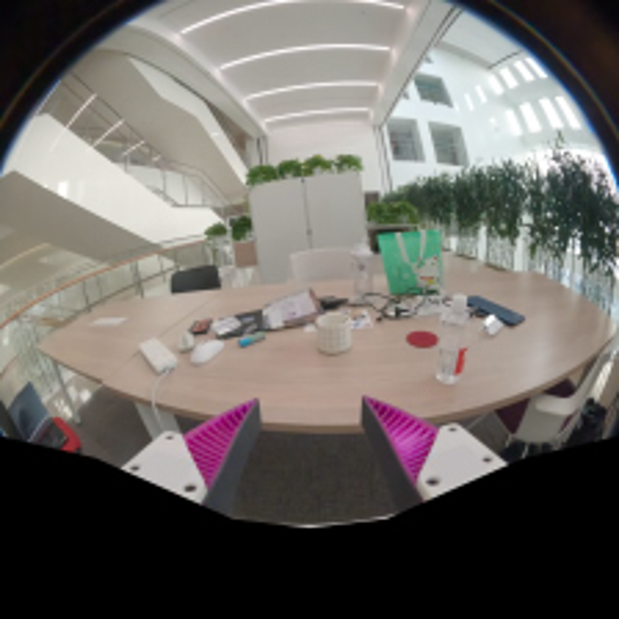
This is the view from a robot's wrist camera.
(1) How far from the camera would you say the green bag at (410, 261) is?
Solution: The green bag at (410, 261) sits about 87.1 cm away.
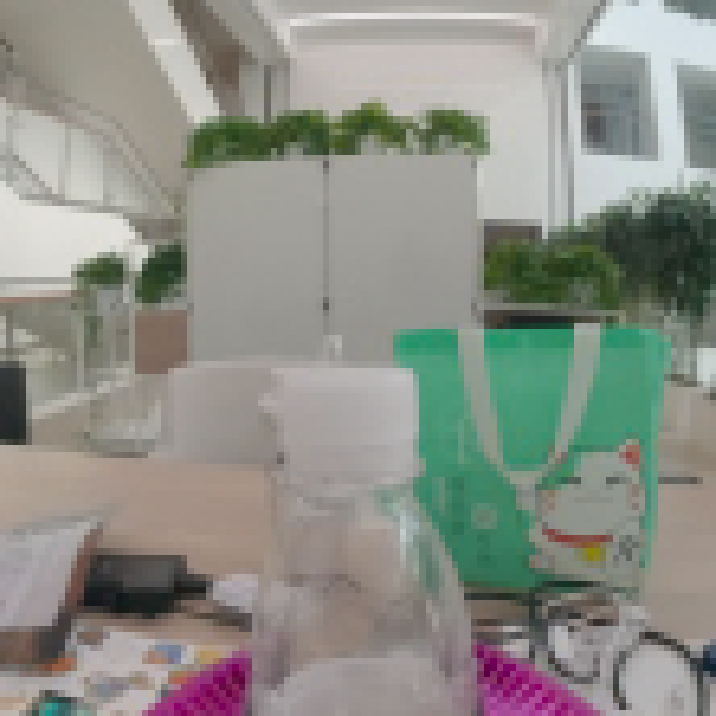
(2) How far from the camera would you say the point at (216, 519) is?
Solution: The point at (216, 519) sits about 68.0 cm away.
